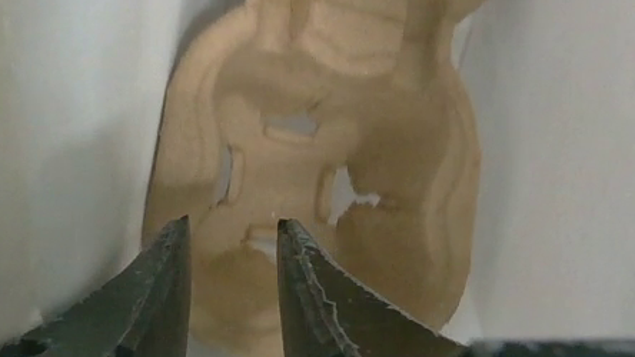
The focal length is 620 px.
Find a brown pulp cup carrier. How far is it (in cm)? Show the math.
Pixel: (316, 94)
Edges: (182, 59), (468, 100)
Size in pixels = sqrt((468 - 182)^2 + (100 - 59)^2) = 289 px
Real size: about 8.8 cm
Depth = focal length * real size / size in pixels = 620 * 8.8 / 289 = 18.9 cm
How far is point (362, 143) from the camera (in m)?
0.203
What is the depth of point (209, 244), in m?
0.193
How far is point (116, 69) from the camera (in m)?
0.172
